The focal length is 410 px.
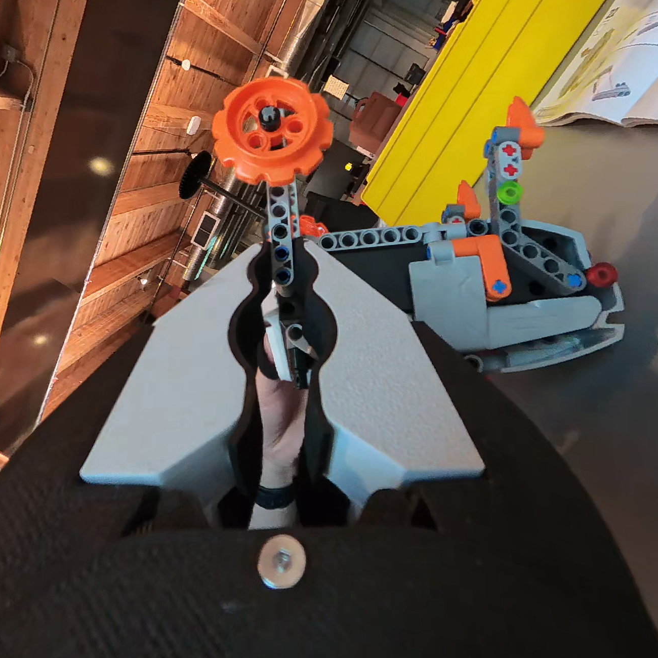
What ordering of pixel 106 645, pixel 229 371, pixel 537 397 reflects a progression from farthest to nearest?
pixel 537 397
pixel 229 371
pixel 106 645

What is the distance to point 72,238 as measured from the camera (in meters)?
3.129

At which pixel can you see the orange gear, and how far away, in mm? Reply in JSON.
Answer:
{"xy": [272, 133], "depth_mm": 119}

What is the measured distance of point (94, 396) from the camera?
7.5cm

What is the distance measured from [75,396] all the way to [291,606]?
53 mm

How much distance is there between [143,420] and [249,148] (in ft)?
0.276

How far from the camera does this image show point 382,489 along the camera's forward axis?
2.76 inches

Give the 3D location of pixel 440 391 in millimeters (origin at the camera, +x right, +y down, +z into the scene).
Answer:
(20, 11, 82)

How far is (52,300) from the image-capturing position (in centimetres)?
347.2

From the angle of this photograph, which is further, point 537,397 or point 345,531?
point 537,397

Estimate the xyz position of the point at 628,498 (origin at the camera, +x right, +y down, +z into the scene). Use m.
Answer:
(0.085, 0.047, 0.135)

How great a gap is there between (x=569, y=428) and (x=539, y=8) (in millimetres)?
408

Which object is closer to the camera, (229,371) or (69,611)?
(69,611)

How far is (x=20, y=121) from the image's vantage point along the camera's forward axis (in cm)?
267.3

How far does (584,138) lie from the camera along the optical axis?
0.269 m

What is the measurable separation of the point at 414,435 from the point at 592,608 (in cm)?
2.9

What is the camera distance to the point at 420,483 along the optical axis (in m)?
0.068

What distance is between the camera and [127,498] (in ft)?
0.203
